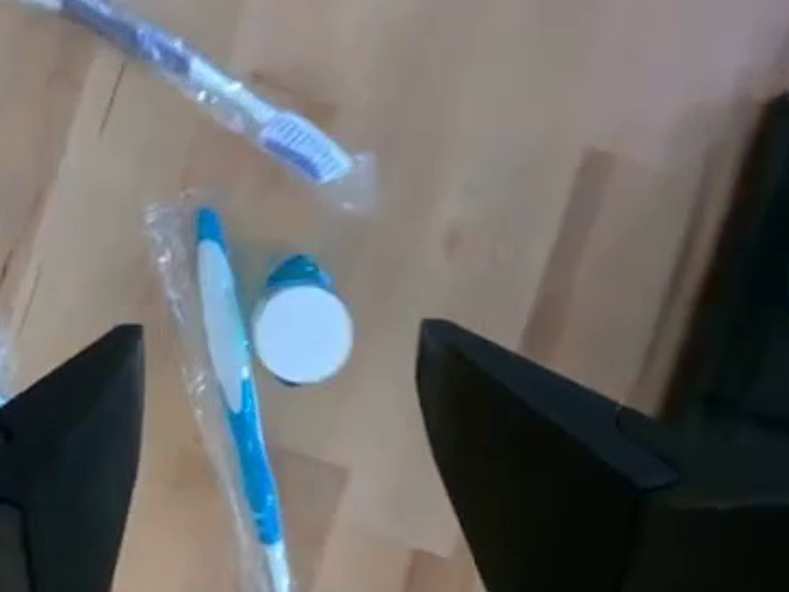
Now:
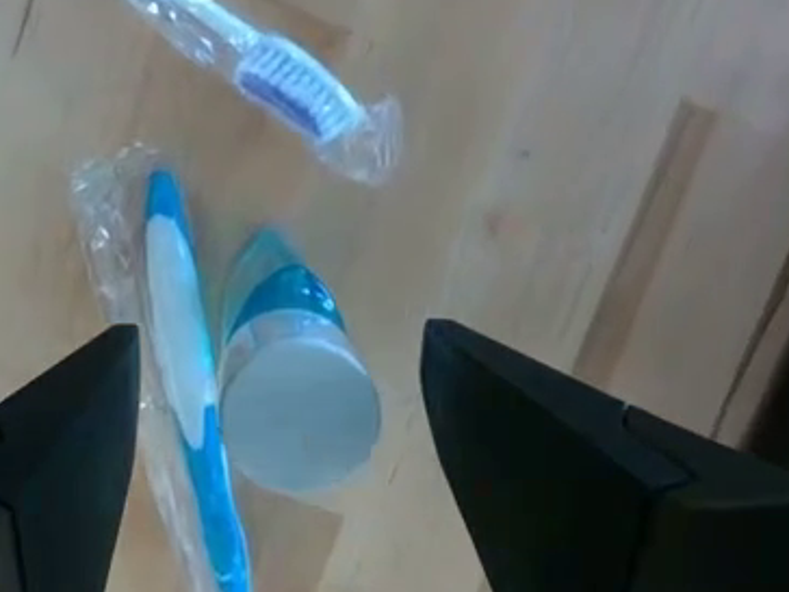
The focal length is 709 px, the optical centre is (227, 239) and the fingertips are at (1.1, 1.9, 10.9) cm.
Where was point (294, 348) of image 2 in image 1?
[293, 297]
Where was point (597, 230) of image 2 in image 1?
[528, 247]
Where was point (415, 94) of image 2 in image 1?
[388, 149]
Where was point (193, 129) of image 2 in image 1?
[230, 178]
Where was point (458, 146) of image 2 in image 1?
[421, 185]
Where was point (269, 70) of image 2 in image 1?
[282, 135]
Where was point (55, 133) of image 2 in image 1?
[132, 184]
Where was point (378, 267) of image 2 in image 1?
[369, 275]
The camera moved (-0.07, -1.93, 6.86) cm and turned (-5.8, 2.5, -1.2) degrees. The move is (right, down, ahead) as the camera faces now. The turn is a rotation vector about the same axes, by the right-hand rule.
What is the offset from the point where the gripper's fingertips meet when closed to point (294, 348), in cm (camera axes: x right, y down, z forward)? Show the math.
Match in image 1: (293, 297)
Lens distortion: small
With the camera's turn undone = (293, 297) rotated by (5.8, -2.5, 1.2) degrees = (261, 226)
Parallax in y = 226 − 348 = -122 px
Pixels from centre = 226 − 239 = -13 px
Depth = (focal length × move down − pixels from centre × move ahead) ÷ parallax = (709 × (-1.93) − (-13) × 6.86) ÷ (-122) = (-1368.37 − (-89.18)) ÷ (-122) = -1279.19 ÷ (-122) = 10.5 cm
Right of the camera = (x − centre x) × depth ÷ focal length = (294 − 227) × 10.5 ÷ 709 = 1.0 cm
Down from the camera = (y − centre y) × depth ÷ focal length = (348 − 239) × 10.5 ÷ 709 = 1.6 cm
From the fingertips = (right, down, depth) − fingertips = (1.0, 1.6, 10.5) − (1.1, 1.9, 10.9) = (-0.1, -0.3, -0.4) cm
Between the fingers? yes
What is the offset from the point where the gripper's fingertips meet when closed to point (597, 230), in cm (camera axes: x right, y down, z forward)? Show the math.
Match in image 1: (528, 247)
Lens distortion: small
With the camera's turn undone = (528, 247) rotated by (5.8, -2.5, 1.2) degrees = (494, 181)
Parallax in x = 494 − 597 = -103 px
Pixels from centre = 494 − 227 = 267 px
Depth = (focal length × move right − pixels from centre × move ahead) ÷ parallax = (709 × (-0.07) − 267 × 6.86) ÷ (-103) = (-49.63 − 1831.62) ÷ (-103) = -1881.25 ÷ (-103) = 18.3 cm
Right of the camera = (x − centre x) × depth ÷ focal length = (597 − 227) × 18.3 ÷ 709 = 9.6 cm
Down from the camera = (y − centre y) × depth ÷ focal length = (230 − 239) × 18.3 ÷ 709 = -0.2 cm
From the fingertips = (right, down, depth) − fingertips = (9.6, -0.2, 18.3) − (1.1, 1.9, 10.9) = (8.5, -2.1, 7.4) cm
Between the fingers? no
